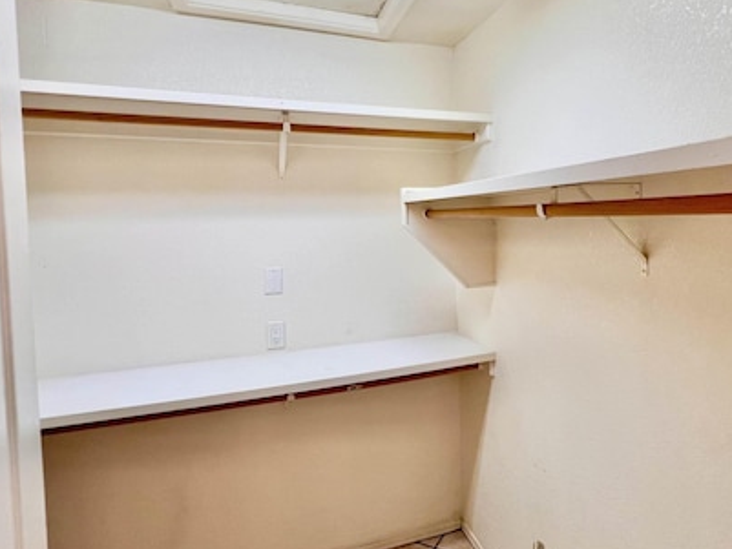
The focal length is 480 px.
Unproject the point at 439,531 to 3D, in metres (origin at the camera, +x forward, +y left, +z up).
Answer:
(2.30, -0.37, -1.20)

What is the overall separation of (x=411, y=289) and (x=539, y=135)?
0.96 metres

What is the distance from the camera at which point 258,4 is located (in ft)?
5.87

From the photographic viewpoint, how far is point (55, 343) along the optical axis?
1895 millimetres

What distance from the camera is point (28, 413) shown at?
0.86 metres

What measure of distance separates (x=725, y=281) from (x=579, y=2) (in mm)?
895

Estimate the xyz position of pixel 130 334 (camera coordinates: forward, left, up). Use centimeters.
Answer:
(196, 84, -21)

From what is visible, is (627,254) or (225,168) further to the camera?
(225,168)

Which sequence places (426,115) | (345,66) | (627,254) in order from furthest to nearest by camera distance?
(345,66), (426,115), (627,254)

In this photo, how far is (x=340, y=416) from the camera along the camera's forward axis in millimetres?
2150

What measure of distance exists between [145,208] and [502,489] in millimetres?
1754

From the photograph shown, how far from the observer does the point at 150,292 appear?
77.0 inches

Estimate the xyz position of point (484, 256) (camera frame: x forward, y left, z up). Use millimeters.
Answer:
(1874, -495, 78)

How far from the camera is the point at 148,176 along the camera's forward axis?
191 cm

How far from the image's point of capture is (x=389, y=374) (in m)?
1.80

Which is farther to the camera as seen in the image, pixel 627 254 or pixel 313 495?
pixel 313 495

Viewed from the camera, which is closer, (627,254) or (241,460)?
(627,254)

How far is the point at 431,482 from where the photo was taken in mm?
2269

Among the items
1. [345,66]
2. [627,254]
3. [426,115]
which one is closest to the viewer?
[627,254]

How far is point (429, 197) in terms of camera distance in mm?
1523

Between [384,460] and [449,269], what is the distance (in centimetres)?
96

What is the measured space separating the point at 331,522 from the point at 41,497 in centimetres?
149

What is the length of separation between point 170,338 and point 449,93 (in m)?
1.56
